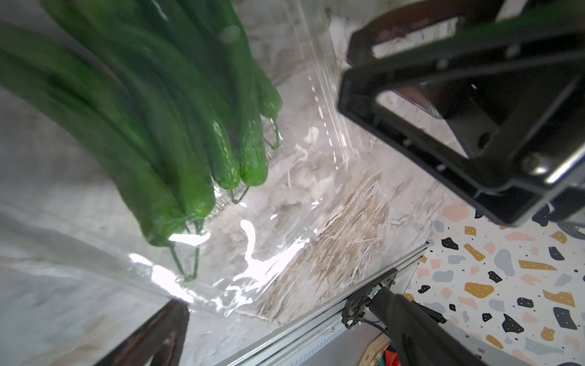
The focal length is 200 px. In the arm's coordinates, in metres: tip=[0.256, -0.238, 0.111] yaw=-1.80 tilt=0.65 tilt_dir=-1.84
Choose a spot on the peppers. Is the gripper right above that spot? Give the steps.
Peppers: pixel (177, 127)
Spot straight below the gripper: (215, 208)
Gap right in the picture: about -0.018 m
Gap up in the picture: about 0.067 m
Picture right, in the arm's axes = (cos(yaw), sin(yaw)) = (cos(-1.80), sin(-1.80)) = (-0.227, -0.974)
Picture up, in the arm's axes = (-sin(yaw), cos(yaw)) = (0.974, -0.227)
Move = gap right * picture right + gap up * picture up = -0.018 * (-0.227, -0.974) + 0.067 * (0.974, -0.227) = (0.069, 0.002) m
New position = tip + move = (0.256, -0.238) + (0.069, 0.002) = (0.325, -0.236) m
Length of the move = sqrt(0.069^2 + 0.002^2) = 0.069 m
Lined up (within 0.02 m)? 0.069 >= 0.02, so no
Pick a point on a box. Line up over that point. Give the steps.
Box: pixel (285, 221)
Spot straight below the gripper: (215, 208)
Gap right in the picture: about 0.067 m
Gap up in the picture: about -0.043 m
Picture right, in the arm's axes = (cos(yaw), sin(yaw)) = (cos(-1.80), sin(-1.80)) = (-0.227, -0.974)
Picture up, in the arm's axes = (-sin(yaw), cos(yaw)) = (0.974, -0.227)
Move = gap right * picture right + gap up * picture up = 0.067 * (-0.227, -0.974) + (-0.043) * (0.974, -0.227) = (-0.057, -0.055) m
New position = tip + move = (0.256, -0.238) + (-0.057, -0.055) = (0.199, -0.293) m
Length of the move = sqrt((-0.057)^2 + (-0.055)^2) = 0.079 m
Lined up before moving (within 0.02 m)? 0.079 >= 0.02, so no
